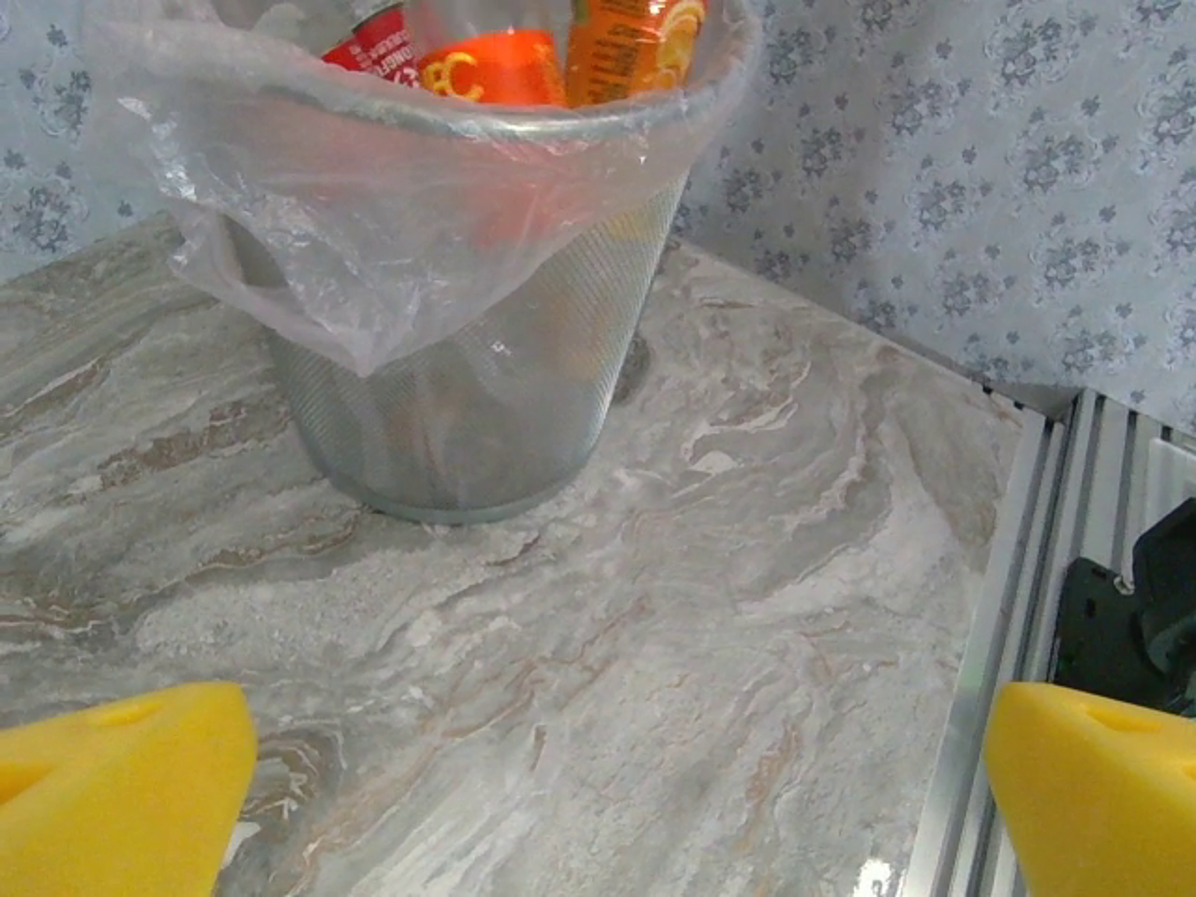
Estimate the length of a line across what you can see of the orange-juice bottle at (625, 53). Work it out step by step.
Actual span ≈ 5.5 cm
Opposite edges: (569, 53), (692, 53)
Apparent span = 692 - 569 = 123 px
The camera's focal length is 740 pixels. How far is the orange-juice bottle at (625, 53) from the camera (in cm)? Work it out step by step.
Distance = focal length × actual span / apparent span = 740 × 5.5 / 123 = 33.1 cm
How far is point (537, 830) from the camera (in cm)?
36.0
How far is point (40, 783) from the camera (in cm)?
6.5
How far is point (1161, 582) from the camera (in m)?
0.384
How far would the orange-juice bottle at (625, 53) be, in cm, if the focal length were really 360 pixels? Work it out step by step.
Distance = focal length × actual span / apparent span = 360 × 5.5 / 123 = 16.1 cm
